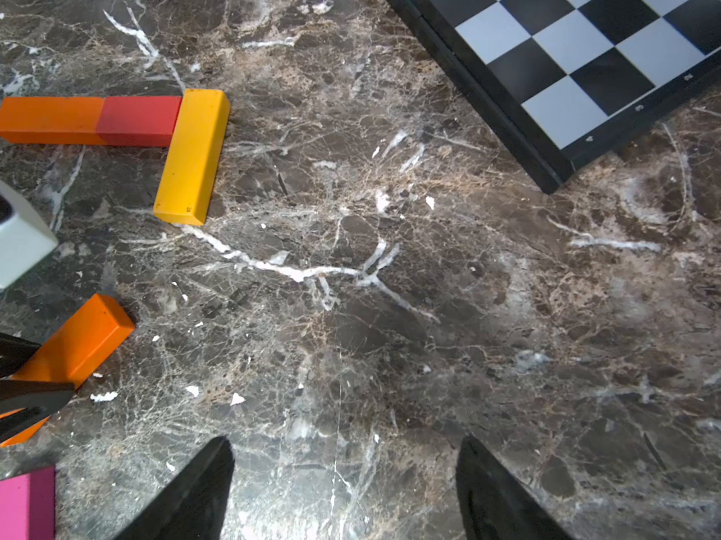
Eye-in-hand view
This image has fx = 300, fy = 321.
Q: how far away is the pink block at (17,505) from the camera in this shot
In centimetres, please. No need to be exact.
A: 15 centimetres
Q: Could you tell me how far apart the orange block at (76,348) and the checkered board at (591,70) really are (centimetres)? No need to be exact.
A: 34 centimetres
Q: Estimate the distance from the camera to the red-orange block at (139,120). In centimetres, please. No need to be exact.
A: 21 centimetres
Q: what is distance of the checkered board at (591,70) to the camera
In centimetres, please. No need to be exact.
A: 18 centimetres
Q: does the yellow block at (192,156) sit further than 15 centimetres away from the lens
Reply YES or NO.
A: YES
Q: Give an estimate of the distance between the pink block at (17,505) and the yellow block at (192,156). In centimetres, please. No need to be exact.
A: 21 centimetres
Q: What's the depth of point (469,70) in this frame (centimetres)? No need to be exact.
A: 20 centimetres
